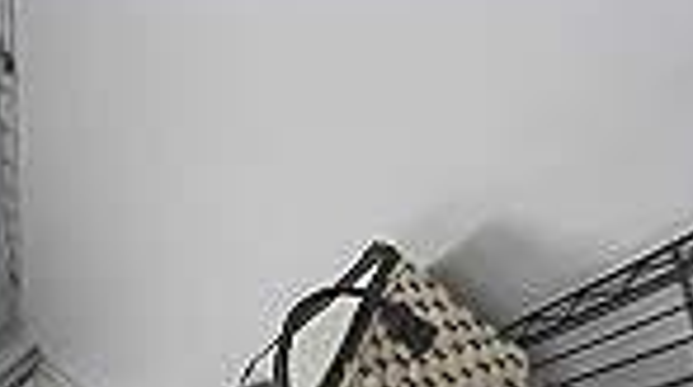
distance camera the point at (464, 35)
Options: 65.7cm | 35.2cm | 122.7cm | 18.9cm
35.2cm
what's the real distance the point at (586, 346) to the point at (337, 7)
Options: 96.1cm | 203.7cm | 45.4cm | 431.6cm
45.4cm
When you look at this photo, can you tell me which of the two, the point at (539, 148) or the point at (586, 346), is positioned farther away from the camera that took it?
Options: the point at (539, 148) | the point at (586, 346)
the point at (586, 346)
